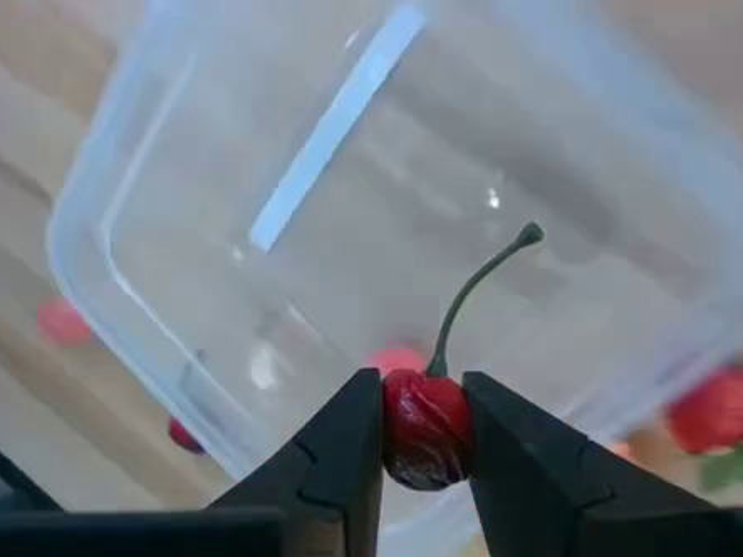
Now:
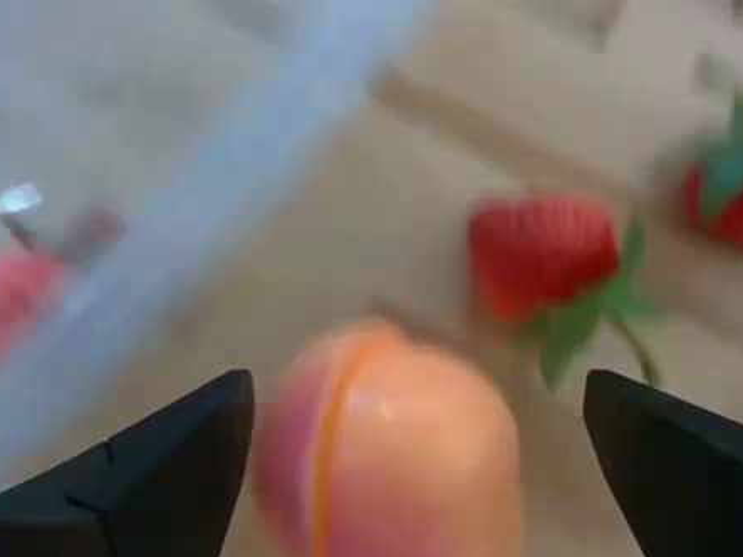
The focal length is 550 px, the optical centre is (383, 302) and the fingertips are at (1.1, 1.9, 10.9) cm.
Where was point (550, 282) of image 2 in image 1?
[721, 440]
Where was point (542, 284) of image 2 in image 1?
[716, 439]
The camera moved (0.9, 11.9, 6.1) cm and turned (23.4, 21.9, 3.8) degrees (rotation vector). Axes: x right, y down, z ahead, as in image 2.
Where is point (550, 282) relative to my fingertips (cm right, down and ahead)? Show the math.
In image 1: (721, 440)
Lens distortion: small
With the camera's turn undone = (721, 440) rotated by (-23.4, -21.9, -3.8) degrees = (526, 658)
Shift in y = 658 - 282 = 376 px
Pixels from centre = 658 - 302 = 356 px
Depth = (focal length · move down - pixels from centre · move ahead) / shift = (550 · 11.9 - 356 · 6.1) / 376 = (6545 - 2171.6) / 376 = 4373.4 / 376 = 11.6 cm
Right of the camera = (x - centre x) · depth / focal length = (550 - 383) · 11.6 / 550 = 3.5 cm
Down from the camera = (y - centre y) · depth / focal length = (282 - 302) · 11.6 / 550 = -0.4 cm
From the fingertips = (right, down, depth) - fingertips = (3.5, -0.4, 11.6) - (1.1, 1.9, 10.9) = (2.4, -2.3, 0.7) cm
Between the fingers? no
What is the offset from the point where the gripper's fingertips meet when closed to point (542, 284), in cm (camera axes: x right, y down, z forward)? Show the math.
In image 1: (716, 439)
Lens distortion: small
With the camera's turn undone = (716, 439) rotated by (-23.4, -21.9, -3.8) degrees = (521, 658)
Shift in y = 658 - 284 = 374 px
Pixels from centre = 658 - 302 = 356 px
Depth = (focal length · move down - pixels from centre · move ahead) / shift = (550 · 11.9 - 356 · 6.1) / 374 = (6545 - 2171.6) / 374 = 4373.4 / 374 = 11.7 cm
Right of the camera = (x - centre x) · depth / focal length = (542 - 383) · 11.7 / 550 = 3.4 cm
Down from the camera = (y - centre y) · depth / focal length = (284 - 302) · 11.7 / 550 = -0.4 cm
From the fingertips = (right, down, depth) - fingertips = (3.4, -0.4, 11.7) - (1.1, 1.9, 10.9) = (2.3, -2.3, 0.8) cm
Between the fingers? no
